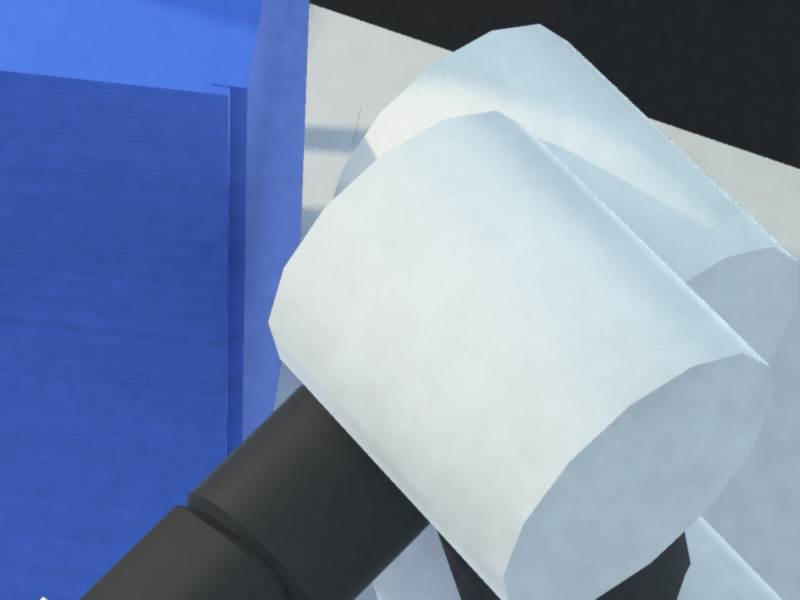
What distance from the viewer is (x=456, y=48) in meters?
2.029

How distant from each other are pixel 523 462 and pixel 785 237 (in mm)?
520

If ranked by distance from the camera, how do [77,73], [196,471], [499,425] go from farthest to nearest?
[196,471] > [77,73] > [499,425]

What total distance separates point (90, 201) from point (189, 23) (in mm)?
74

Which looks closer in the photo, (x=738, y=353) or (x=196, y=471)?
(x=738, y=353)

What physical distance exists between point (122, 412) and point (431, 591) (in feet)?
0.430

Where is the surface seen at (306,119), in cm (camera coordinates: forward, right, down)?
(147.1, -4.1, -8.0)

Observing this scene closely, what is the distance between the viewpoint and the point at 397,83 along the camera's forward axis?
148.6 centimetres

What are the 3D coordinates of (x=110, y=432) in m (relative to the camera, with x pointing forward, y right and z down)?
(1.202, -0.105, 0.048)

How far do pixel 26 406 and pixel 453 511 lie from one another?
0.271m

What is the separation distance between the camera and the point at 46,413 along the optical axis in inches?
47.13

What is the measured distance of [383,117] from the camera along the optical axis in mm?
1054

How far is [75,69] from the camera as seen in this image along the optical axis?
41.35 inches

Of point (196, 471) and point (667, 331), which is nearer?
point (667, 331)

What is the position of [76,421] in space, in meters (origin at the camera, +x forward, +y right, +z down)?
(1.199, -0.117, 0.044)

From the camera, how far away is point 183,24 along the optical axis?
3.490 ft

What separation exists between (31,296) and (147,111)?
4.45 inches

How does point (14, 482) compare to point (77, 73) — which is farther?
point (14, 482)

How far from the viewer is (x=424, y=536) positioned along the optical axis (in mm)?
1157

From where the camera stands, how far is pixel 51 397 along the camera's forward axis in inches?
46.80

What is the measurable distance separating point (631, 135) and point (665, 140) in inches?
0.76

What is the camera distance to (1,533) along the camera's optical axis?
1.264 m

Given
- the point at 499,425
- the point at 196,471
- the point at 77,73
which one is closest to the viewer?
the point at 499,425
